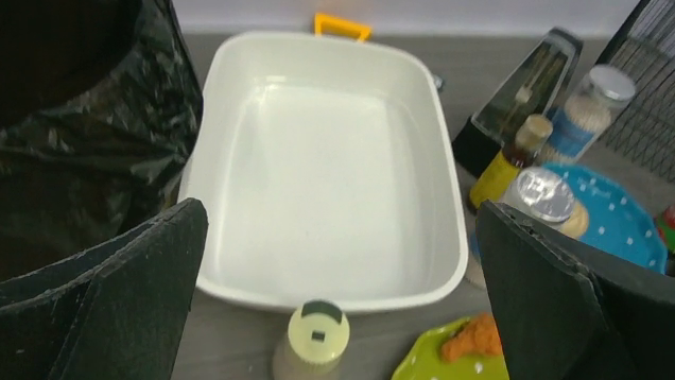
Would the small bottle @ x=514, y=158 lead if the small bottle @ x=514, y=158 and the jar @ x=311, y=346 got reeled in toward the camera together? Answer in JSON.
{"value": "no"}
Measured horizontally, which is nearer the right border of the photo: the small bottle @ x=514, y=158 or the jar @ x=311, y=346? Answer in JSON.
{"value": "the small bottle"}
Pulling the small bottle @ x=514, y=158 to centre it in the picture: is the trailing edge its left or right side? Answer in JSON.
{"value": "right"}
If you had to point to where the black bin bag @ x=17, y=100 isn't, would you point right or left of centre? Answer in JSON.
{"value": "right"}
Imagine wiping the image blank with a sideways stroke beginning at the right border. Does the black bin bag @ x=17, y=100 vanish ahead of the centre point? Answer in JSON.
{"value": "no"}
